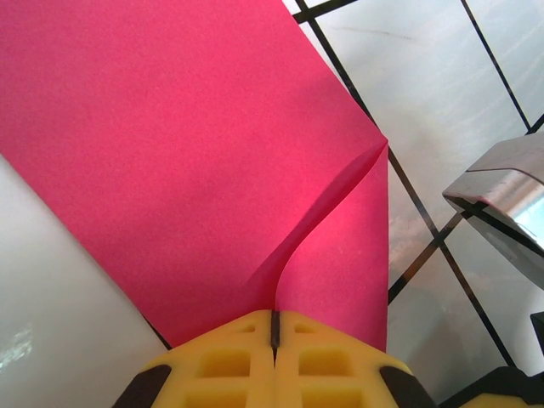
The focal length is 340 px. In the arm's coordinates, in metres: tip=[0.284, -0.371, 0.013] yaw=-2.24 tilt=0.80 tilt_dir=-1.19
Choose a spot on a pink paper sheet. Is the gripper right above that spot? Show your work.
Pink paper sheet: at (184, 131)
Spot straight below the gripper: (268, 326)
Offset right in the picture ≈ -0.029 m
Offset up in the picture ≈ 0.054 m
Picture right, in the arm's axes = (cos(yaw), sin(yaw)) = (cos(-2.24), sin(-2.24)) = (-0.620, -0.784)
Picture up, in the arm's axes = (-sin(yaw), cos(yaw)) = (0.784, -0.620)
Move = offset right × picture right + offset up × picture up = -0.029 × (-0.620, -0.784) + 0.054 × (0.784, -0.620) = (0.060, -0.011) m
Target = tip + move = (0.284, -0.371) + (0.060, -0.011) = (0.344, -0.382) m
Length of the move = √(0.060² + (-0.011)²) = 0.061 m
Lined up (within 0.02 m)? 0.061 ≥ 0.02, so no
